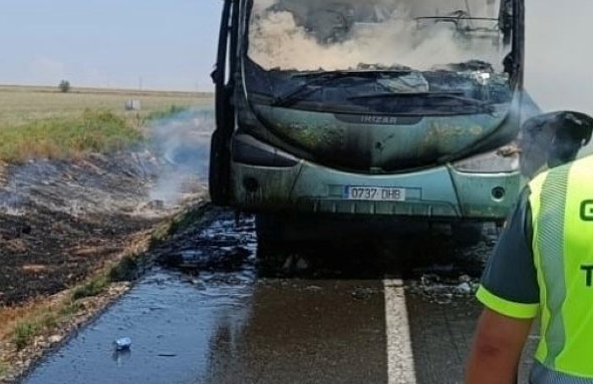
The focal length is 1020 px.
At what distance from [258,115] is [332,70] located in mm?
724

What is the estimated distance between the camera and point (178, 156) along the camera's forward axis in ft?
95.2

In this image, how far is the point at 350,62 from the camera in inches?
341

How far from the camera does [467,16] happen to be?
29.7ft

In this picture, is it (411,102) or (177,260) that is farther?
(177,260)

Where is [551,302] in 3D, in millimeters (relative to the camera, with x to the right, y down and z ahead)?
(559, 243, 2190)

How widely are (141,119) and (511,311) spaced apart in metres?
37.0

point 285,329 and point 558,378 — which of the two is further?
point 285,329

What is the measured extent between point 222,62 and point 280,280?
199 centimetres

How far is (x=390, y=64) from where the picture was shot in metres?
8.68

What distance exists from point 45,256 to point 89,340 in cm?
593

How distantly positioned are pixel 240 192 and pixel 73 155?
540 inches

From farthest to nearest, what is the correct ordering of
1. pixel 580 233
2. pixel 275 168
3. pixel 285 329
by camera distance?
1. pixel 275 168
2. pixel 285 329
3. pixel 580 233

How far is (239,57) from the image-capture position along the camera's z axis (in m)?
8.79

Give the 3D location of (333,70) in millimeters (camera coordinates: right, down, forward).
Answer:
(311, -1024, 8544)

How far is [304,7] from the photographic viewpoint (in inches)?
354

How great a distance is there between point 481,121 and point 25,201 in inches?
378

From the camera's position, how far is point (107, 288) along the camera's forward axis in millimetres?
8952

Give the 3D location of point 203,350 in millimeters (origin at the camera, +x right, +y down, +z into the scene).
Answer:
(-595, 1027, 6697)

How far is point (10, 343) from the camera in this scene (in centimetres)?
739

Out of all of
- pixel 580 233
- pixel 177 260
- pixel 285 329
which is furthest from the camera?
pixel 177 260

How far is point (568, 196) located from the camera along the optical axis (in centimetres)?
216

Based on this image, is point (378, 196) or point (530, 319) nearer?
point (530, 319)
